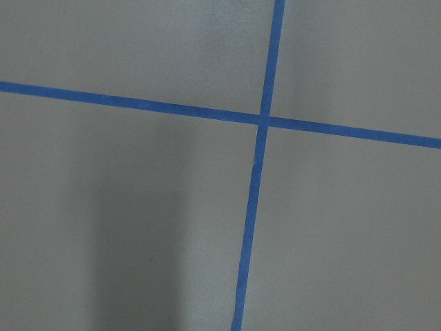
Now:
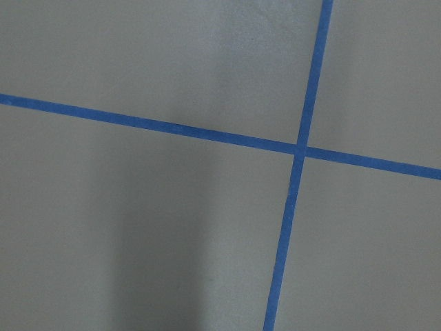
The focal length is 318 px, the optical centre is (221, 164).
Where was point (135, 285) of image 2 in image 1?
[109, 259]
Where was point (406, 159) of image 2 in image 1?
[364, 125]
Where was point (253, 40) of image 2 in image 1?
[213, 15]
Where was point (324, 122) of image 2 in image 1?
[285, 92]
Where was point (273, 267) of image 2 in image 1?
[243, 234]
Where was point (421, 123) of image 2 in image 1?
[376, 89]
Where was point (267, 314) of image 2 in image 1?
[238, 279]
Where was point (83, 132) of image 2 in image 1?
[50, 111]
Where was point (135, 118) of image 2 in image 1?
[101, 95]
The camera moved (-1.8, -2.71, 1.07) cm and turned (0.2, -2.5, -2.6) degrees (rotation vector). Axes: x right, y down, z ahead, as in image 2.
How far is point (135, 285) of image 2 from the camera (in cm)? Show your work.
Same point in image 1: (109, 259)
Lens distortion: small
With the camera's turn undone = (109, 259) rotated by (-0.2, 2.5, 2.6) degrees = (120, 254)
Parallax in y = 254 − 285 = -31 px
Pixels from centre = 254 − 164 = 90 px
Depth = (focal length × move down − pixels from centre × move ahead) ÷ parallax = (318 × (-2.71) − 90 × 1.07) ÷ (-31) = (-861.78 − 96.3) ÷ (-31) = -958.08 ÷ (-31) = 30.9 cm
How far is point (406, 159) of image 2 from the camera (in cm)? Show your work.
Same point in image 1: (364, 125)
Lens distortion: small
With the camera's turn undone = (364, 125) rotated by (-0.2, 2.5, 2.6) degrees = (383, 132)
Parallax in y = 132 − 159 = -27 px
Pixels from centre = 132 − 164 = -32 px
Depth = (focal length × move down − pixels from centre × move ahead) ÷ parallax = (318 × (-2.71) − (-32) × 1.07) ÷ (-27) = (-861.78 − (-34.24)) ÷ (-27) = -827.54 ÷ (-27) = 30.6 cm
